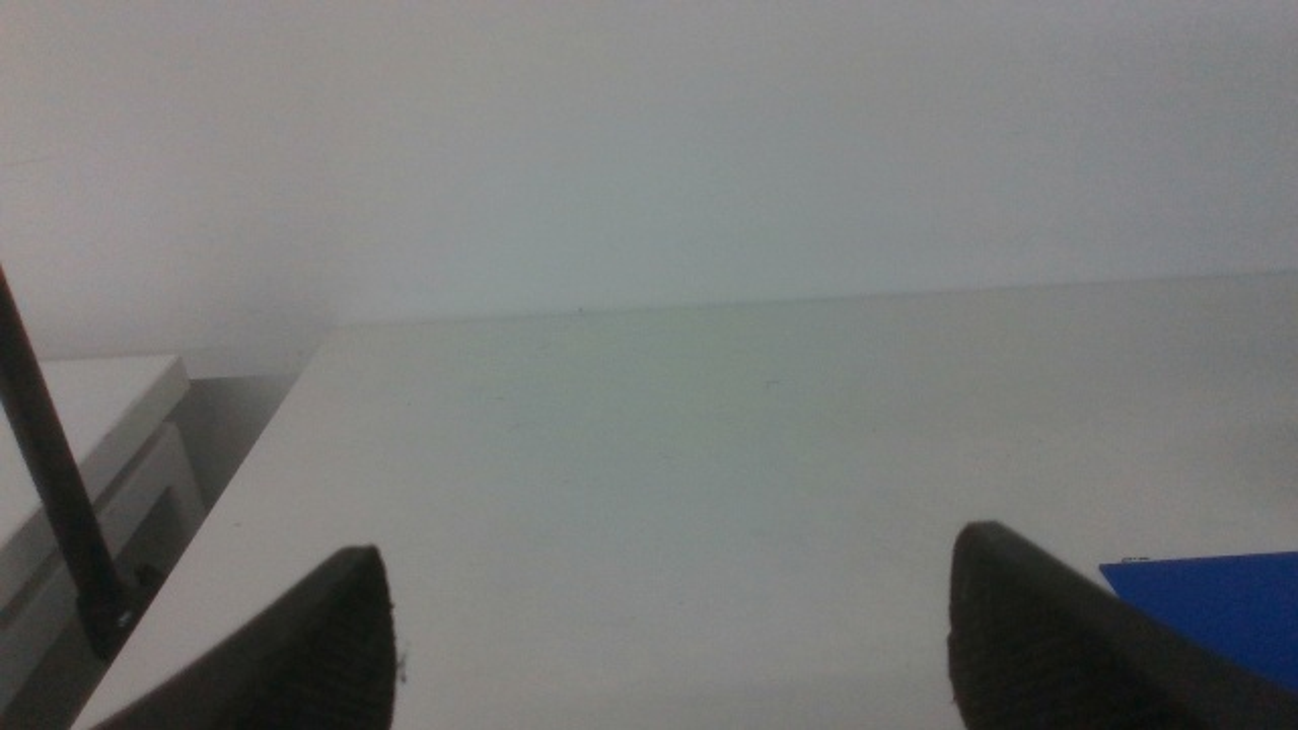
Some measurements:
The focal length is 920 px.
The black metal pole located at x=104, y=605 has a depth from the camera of 44.6 cm.
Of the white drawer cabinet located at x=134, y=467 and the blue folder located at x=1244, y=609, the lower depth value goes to the blue folder.
